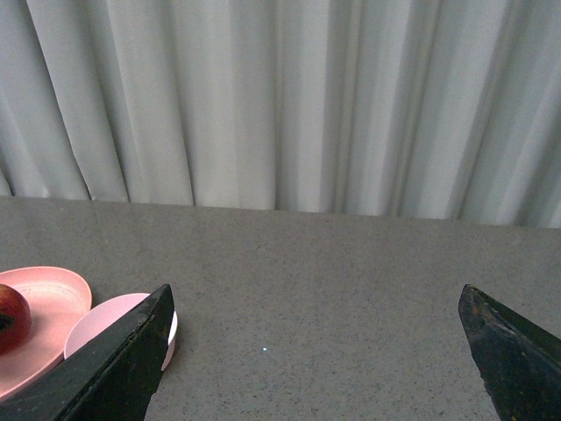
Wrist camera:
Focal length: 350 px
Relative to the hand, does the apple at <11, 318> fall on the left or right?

Easy: left.

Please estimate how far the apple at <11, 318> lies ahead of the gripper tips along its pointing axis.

About 0.208 meters.

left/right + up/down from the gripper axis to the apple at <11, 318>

Move 0.319 meters left and 0.234 meters down.

